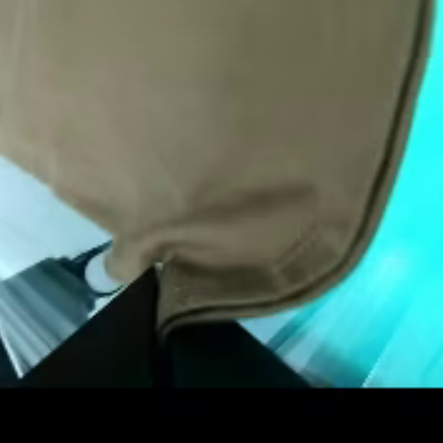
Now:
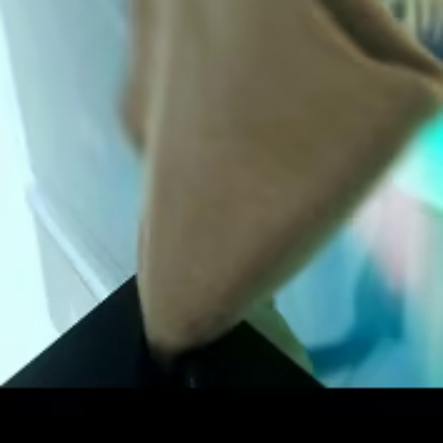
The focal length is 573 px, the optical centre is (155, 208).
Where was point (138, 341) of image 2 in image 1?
on the gripper
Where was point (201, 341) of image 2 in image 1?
on the gripper
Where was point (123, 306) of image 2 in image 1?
on the gripper
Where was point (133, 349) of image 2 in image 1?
on the gripper
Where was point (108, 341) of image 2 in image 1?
on the gripper
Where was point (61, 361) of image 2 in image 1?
on the gripper
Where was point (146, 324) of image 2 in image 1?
on the gripper
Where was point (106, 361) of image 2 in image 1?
on the gripper
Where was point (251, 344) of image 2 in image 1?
on the gripper
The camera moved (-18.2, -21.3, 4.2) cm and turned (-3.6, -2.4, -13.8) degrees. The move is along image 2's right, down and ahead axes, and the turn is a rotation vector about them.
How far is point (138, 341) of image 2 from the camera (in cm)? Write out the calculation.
Match in image 1: it moves with the camera, so can't triangulate
Depth ≈ 11.9 cm
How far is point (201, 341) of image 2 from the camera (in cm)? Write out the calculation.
Match in image 1: it moves with the camera, so can't triangulate
Depth ≈ 11.9 cm
